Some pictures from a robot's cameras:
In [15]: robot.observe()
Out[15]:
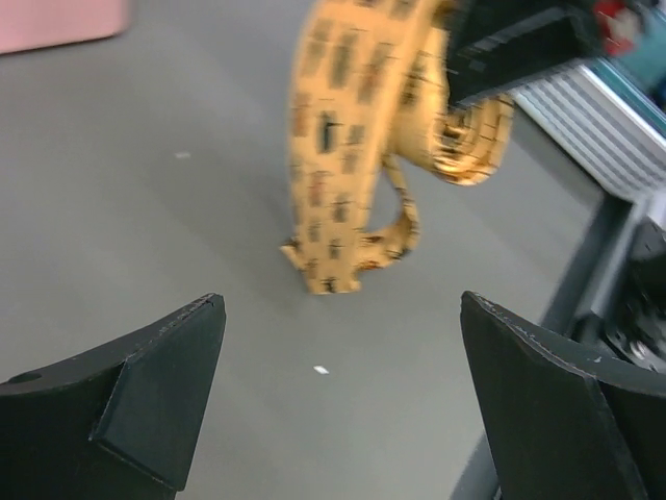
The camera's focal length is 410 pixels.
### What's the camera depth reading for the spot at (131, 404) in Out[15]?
about 3.4 inches

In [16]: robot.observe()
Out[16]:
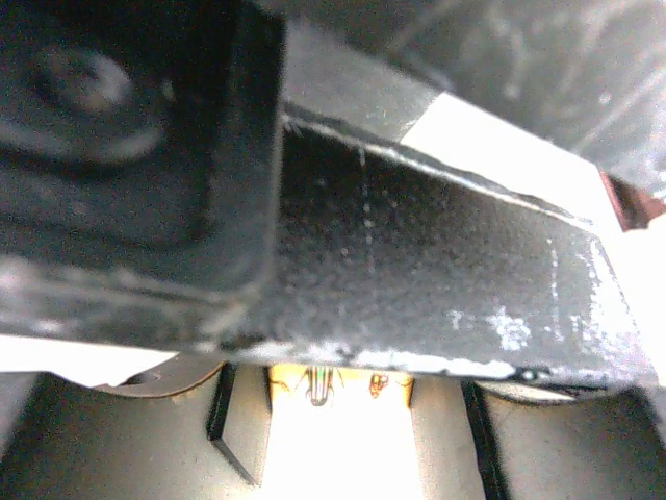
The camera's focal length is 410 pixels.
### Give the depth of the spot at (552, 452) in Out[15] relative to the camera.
about 3.3 inches

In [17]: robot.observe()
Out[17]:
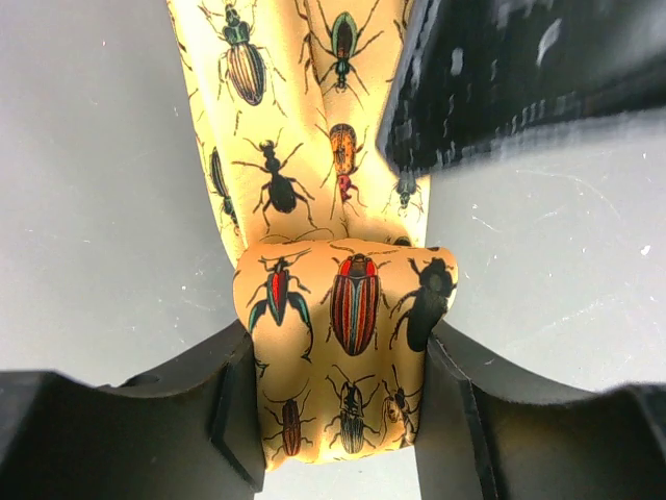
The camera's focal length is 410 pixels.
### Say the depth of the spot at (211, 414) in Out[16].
about 2.8 inches

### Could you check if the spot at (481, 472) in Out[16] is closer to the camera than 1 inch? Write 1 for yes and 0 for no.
0

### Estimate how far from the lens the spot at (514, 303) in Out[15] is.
about 14.0 inches

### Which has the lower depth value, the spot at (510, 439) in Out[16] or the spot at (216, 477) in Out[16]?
the spot at (510, 439) in Out[16]

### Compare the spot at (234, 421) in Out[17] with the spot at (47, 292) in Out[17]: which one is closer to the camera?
the spot at (234, 421) in Out[17]

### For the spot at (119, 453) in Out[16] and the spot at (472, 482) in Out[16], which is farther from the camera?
the spot at (472, 482) in Out[16]

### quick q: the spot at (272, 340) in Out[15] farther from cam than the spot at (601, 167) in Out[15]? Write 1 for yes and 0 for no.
0

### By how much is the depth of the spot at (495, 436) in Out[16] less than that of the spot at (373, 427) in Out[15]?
8.3 inches

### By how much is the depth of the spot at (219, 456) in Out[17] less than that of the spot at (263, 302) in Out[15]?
7.9 inches

